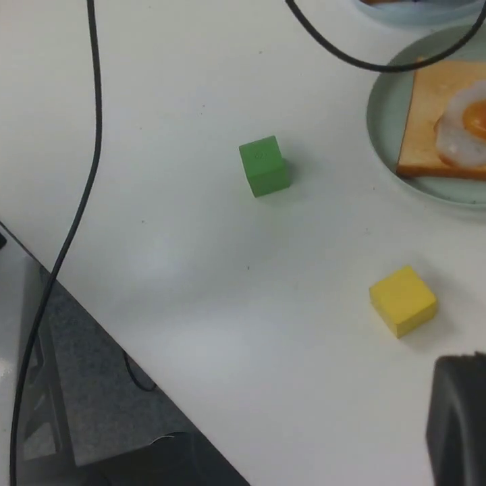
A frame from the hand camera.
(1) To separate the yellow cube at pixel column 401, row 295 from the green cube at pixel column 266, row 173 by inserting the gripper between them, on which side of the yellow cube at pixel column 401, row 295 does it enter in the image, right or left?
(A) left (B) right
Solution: A
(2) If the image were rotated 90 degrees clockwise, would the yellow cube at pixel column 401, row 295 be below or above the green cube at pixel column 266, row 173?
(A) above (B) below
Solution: B
